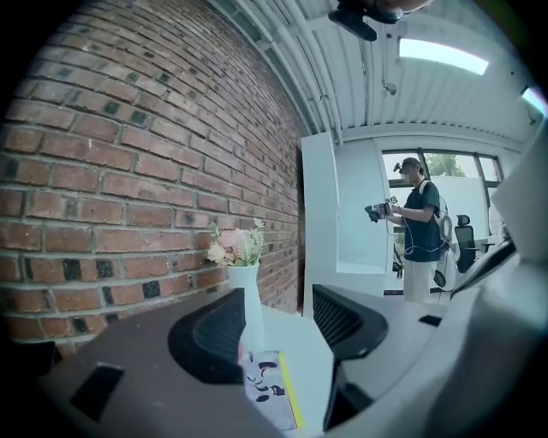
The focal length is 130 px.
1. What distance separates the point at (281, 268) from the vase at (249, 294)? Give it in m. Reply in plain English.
My estimate is 0.513 m.
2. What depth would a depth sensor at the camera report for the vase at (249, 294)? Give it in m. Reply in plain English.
It's about 0.270 m away.
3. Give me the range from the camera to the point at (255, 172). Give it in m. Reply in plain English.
Roughly 0.576 m from the viewpoint.
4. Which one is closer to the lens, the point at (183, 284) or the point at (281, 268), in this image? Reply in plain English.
Should be the point at (183, 284).
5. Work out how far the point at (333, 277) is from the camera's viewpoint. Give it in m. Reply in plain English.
That's 0.848 m.
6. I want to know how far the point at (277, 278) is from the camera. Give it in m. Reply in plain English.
The camera is 0.716 m from the point at (277, 278).
